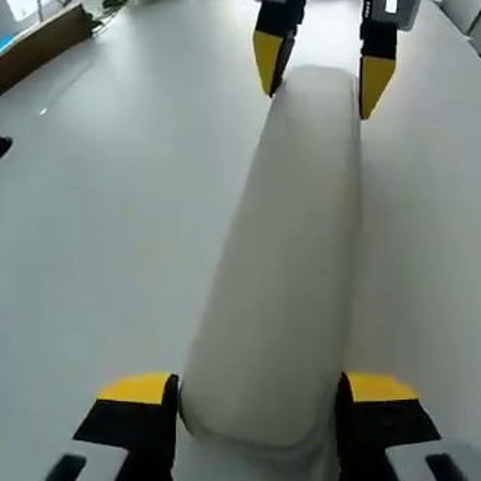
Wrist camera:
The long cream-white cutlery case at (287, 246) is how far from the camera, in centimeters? 11.9 centimeters.
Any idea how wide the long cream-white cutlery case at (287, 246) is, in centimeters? 5.4 centimeters.
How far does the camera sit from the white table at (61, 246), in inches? 7.3 inches.
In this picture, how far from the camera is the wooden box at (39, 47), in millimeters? 471 millimeters.
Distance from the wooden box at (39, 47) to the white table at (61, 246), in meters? 0.660 meters.
